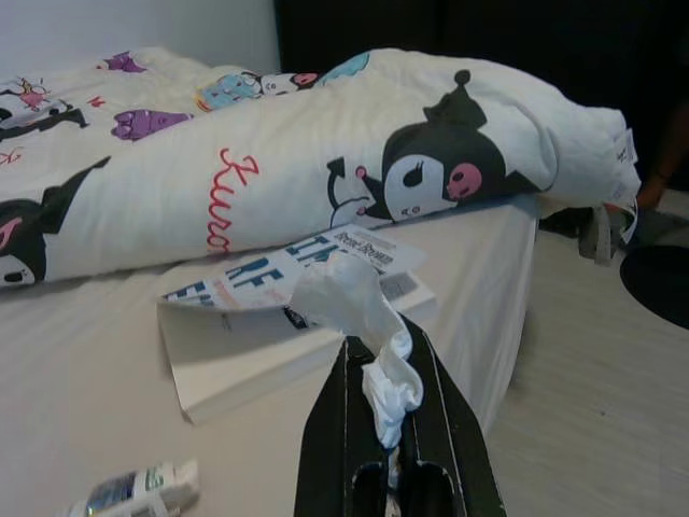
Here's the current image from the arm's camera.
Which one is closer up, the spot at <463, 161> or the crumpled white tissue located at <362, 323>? crumpled white tissue located at <362, 323>
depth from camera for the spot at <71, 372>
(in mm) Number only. 330
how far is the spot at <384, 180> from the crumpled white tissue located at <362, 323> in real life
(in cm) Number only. 35.6
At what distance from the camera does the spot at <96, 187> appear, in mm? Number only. 393
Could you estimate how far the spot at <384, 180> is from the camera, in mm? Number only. 433
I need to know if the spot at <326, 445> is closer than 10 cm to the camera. yes
